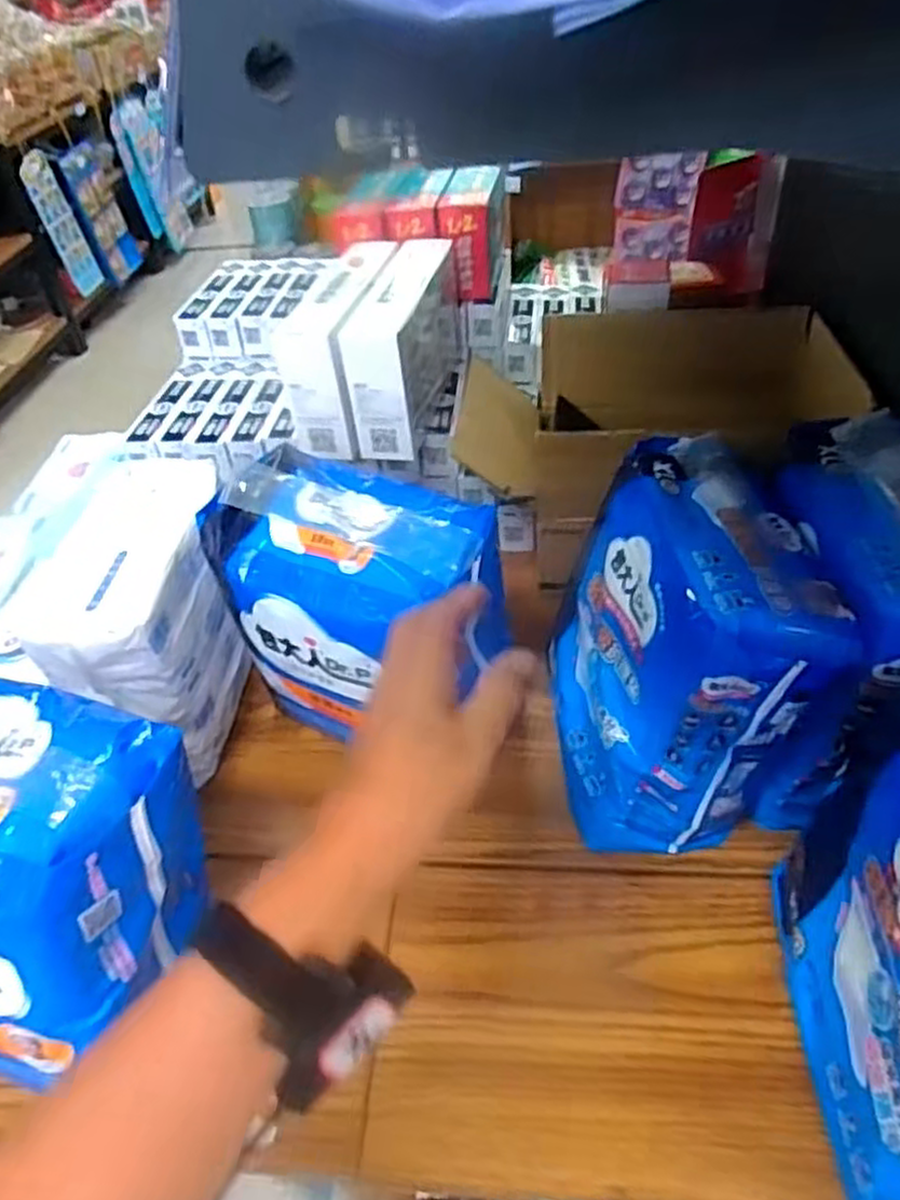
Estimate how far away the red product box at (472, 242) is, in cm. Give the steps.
Edge pixels: (473, 166), (469, 302)
Real size ≈ 15.3 cm
Apparent size = √((473 - 469)² + (302 - 166)²) = 136 px
Focal length ≈ 780 px
Distance from the camera = focal length · real size / apparent size = 780 · 15.3 / 136 = 87.8 cm
